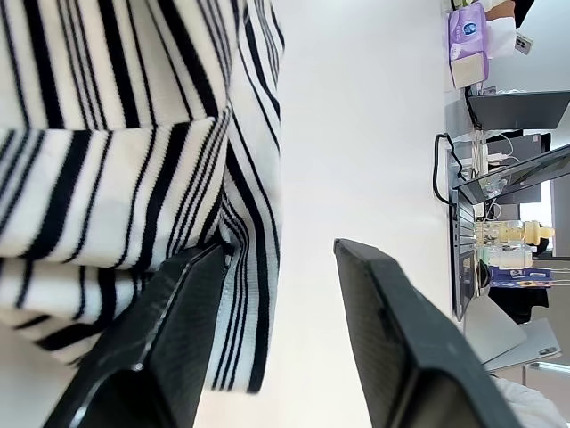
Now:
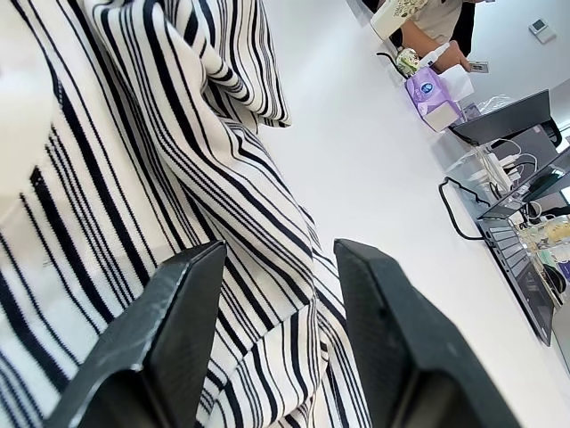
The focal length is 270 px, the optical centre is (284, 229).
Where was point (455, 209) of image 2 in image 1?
[440, 168]
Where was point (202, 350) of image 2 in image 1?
on the gripper
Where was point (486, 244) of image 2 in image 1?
[450, 214]
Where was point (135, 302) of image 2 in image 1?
on the gripper
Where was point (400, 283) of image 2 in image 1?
on the gripper
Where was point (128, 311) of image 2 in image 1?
on the gripper
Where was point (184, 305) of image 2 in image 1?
on the gripper
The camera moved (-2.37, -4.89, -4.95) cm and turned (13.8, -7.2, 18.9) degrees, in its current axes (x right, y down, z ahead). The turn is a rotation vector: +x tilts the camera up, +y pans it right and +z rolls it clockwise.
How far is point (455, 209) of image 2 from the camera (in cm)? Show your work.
Same point in image 1: (440, 168)
Lens distortion: small
With the camera's turn undone = (440, 168) rotated by (-13.8, 7.2, -18.9) degrees = (460, 177)
Shift in y = 177 - 209 = -32 px
Pixels from centre = 177 - 229 = -52 px
Depth = (focal length · move down - pixels from centre · move ahead) / shift = (270 · (-4.89) - (-52) · (-4.95)) / (-32) = (-1320.3 - 257.4) / (-32) = -1577.7 / (-32) = 49.3 cm
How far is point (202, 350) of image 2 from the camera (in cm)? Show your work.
Same point in image 1: it moves with the camera, so can't triangulate
Depth by eye ≈ 7.7 cm
